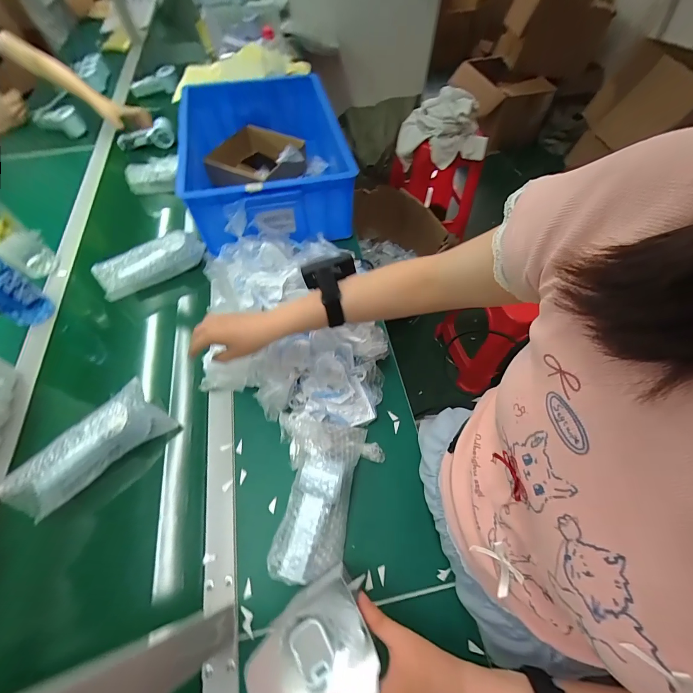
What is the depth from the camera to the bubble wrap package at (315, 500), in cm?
46.2
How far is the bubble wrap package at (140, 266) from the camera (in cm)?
67.9
